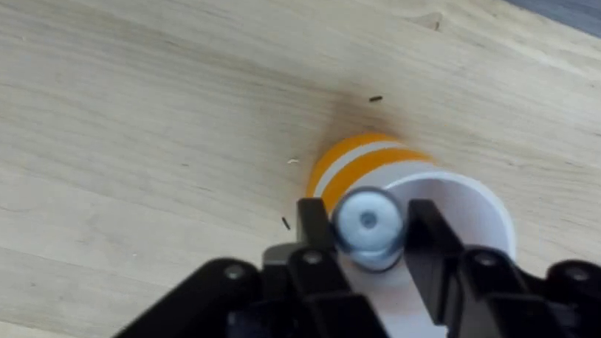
In this photo, of the pen at [368, 227] and the spot at pixel [473, 96], the one closer to the camera is the pen at [368, 227].
Along the optical axis, the spot at pixel [35, 167] is offset behind the spot at pixel [443, 263] by 120 millimeters.
From the spot at pixel [589, 249] to the pen at [368, 227] it is 224 millimeters.
